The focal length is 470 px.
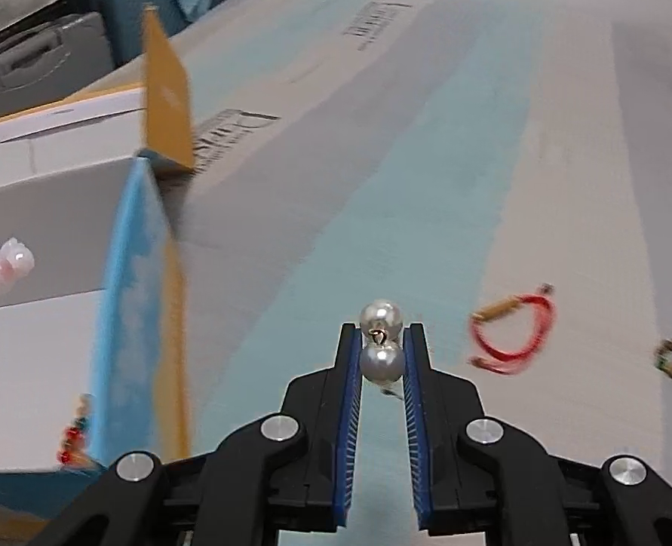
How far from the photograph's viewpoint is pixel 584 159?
1.654 ft

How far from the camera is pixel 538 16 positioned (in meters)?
0.89

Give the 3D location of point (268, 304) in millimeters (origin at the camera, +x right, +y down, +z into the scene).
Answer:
(-53, 25, 361)

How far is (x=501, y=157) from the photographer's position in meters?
0.51

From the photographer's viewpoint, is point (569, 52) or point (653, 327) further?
point (569, 52)

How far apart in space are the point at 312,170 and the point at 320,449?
0.46m

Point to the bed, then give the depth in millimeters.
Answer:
[563, 188], 459 millimeters

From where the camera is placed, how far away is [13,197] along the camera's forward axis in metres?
0.30

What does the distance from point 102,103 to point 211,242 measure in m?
0.26

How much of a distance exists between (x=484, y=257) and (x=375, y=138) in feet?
0.81

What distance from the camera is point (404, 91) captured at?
2.190ft

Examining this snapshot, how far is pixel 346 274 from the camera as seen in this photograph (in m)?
0.38

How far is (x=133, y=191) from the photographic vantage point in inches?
10.94

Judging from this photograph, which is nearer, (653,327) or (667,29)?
(653,327)

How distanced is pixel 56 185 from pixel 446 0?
3.388 feet

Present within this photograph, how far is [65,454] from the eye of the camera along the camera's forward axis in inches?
10.30

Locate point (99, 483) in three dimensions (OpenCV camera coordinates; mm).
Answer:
(-41, 36, 66)

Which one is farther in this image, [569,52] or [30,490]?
[569,52]
